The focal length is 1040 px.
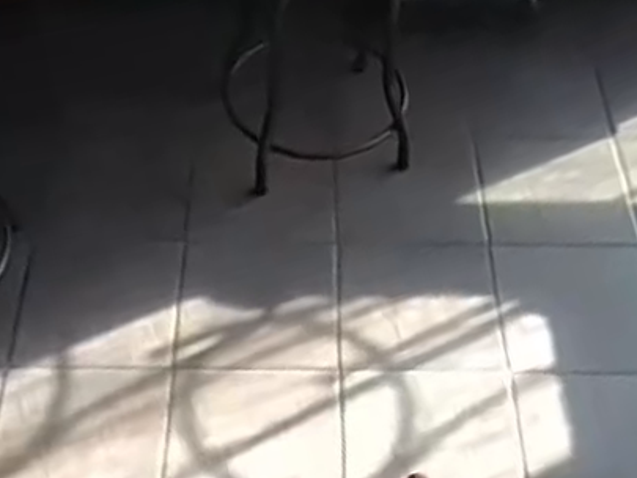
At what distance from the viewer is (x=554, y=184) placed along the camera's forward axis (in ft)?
6.692

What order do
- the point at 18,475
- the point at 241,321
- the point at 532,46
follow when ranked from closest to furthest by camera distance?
the point at 18,475 → the point at 241,321 → the point at 532,46

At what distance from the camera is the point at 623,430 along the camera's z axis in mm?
1712

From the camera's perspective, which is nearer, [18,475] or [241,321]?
[18,475]

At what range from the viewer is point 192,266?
1890mm

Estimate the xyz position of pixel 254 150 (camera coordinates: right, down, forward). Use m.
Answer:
(-0.124, -0.169, 1.981)

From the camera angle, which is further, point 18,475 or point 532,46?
point 532,46

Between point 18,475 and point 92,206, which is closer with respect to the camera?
point 18,475

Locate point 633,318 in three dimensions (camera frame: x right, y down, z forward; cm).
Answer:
(55.0, 14.0, 184.1)

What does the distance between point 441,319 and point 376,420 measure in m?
0.236

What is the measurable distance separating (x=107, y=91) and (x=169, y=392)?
0.770 meters

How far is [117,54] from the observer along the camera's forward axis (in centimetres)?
219.5

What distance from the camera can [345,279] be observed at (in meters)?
1.913

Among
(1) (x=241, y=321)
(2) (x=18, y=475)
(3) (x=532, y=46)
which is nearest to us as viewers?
(2) (x=18, y=475)

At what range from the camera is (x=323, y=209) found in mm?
1985

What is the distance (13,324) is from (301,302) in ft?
1.657

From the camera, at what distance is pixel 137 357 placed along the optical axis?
1.775m

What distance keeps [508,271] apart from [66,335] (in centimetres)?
80.7

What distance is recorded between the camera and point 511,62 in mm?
2095

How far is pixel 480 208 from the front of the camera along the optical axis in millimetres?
2021

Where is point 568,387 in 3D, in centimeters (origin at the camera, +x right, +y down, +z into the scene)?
(41.6, 24.8, 174.5)

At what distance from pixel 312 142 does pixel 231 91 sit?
0.809 feet

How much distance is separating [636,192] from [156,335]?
3.127 ft
